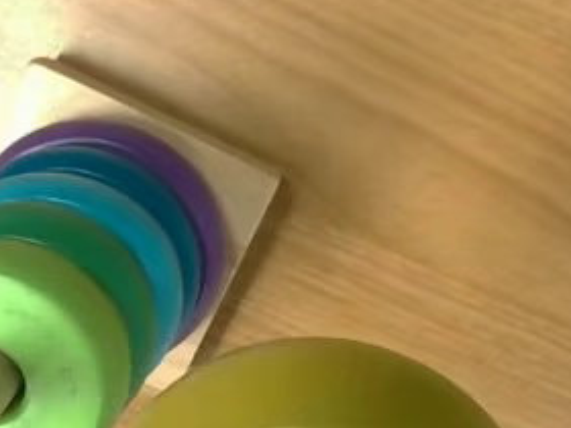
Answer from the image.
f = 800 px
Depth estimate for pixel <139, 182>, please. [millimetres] 211 millimetres.
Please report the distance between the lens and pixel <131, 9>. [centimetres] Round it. 25 centimetres.
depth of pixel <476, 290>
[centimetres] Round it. 27 centimetres.
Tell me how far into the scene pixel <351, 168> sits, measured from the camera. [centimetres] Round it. 26 centimetres.
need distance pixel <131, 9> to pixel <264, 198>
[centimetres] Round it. 7 centimetres.
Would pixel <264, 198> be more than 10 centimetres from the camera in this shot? Yes.
